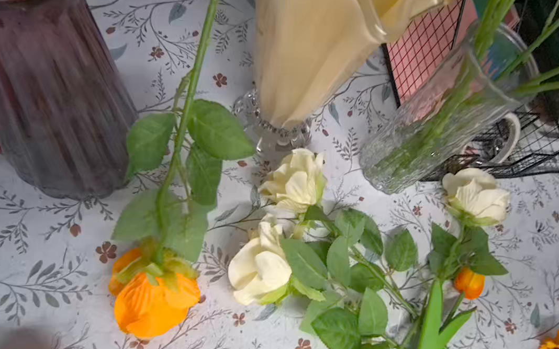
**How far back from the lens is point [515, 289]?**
42.1 cm

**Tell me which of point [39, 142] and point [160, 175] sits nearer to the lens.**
point [39, 142]

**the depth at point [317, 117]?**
44.4 cm

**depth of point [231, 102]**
42.1 cm

